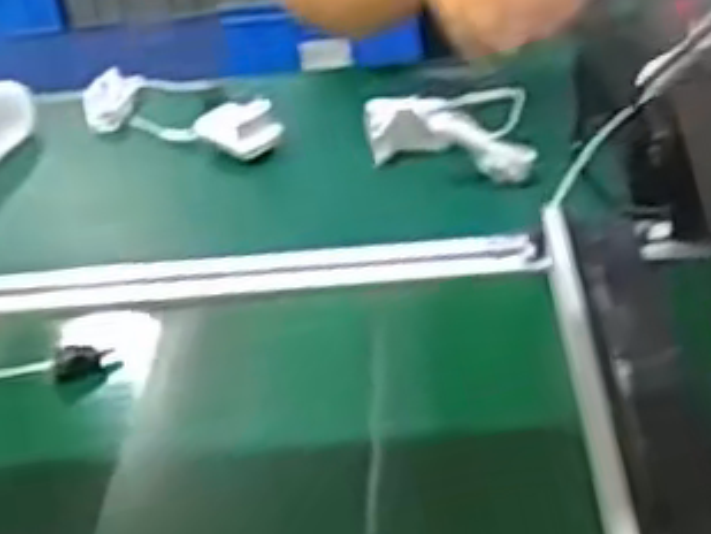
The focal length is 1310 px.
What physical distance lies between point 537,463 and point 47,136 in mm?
600

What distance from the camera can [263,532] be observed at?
73.0cm

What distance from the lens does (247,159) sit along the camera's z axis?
0.988m

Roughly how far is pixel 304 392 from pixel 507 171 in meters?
0.218

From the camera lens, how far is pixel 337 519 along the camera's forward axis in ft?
2.359

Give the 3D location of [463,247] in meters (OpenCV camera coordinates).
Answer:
(0.069, -0.013, 0.831)

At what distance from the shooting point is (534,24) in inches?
35.74

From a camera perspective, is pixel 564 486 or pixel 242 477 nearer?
pixel 564 486

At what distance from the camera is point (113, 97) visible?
1.097 m

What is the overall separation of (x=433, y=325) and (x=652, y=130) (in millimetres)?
178

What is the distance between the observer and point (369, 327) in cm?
81.3

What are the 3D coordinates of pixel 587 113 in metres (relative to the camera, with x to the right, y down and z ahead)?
(0.181, -0.119, 1.004)

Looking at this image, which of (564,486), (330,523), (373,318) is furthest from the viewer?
(373,318)

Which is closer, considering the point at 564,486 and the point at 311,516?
the point at 564,486

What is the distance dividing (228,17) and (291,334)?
1903 mm

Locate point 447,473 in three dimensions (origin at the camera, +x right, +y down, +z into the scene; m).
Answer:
(0.044, 0.097, 0.622)

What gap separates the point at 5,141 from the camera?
104.1 cm

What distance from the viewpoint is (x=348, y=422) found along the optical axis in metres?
0.769

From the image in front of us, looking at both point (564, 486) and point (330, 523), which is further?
point (330, 523)

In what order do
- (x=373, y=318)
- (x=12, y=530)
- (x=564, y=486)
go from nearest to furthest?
1. (x=564, y=486)
2. (x=373, y=318)
3. (x=12, y=530)

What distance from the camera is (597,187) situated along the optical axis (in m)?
0.881

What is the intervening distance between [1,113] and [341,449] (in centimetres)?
45.8

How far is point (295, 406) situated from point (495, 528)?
8.39 inches
